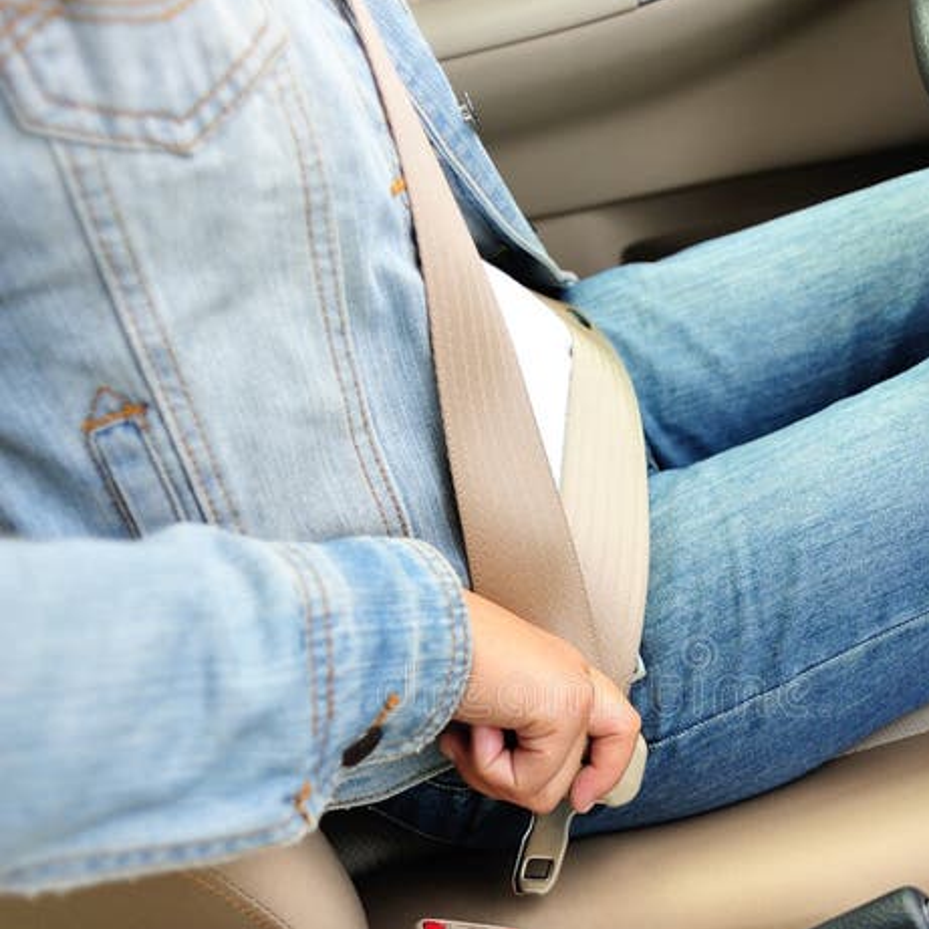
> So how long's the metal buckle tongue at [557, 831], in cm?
8.0 cm
